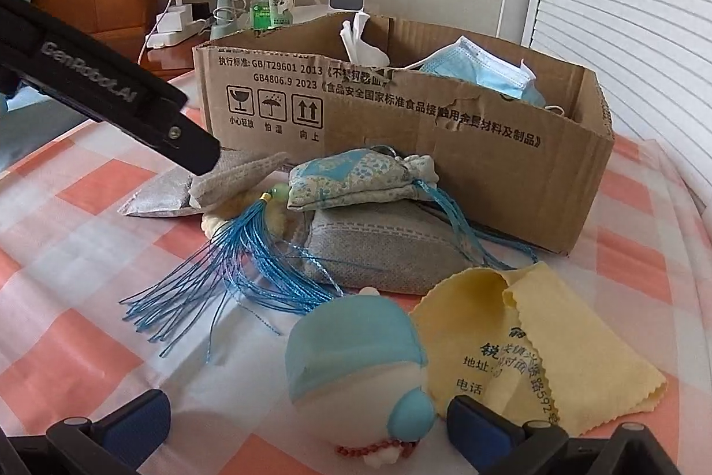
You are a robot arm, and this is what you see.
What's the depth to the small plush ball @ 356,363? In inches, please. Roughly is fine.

5in

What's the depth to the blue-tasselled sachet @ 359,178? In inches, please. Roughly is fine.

8in

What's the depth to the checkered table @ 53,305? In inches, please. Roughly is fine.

7in

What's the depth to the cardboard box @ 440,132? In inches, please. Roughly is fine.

8in

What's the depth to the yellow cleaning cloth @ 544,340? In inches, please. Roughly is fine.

6in

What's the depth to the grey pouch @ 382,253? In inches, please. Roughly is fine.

8in

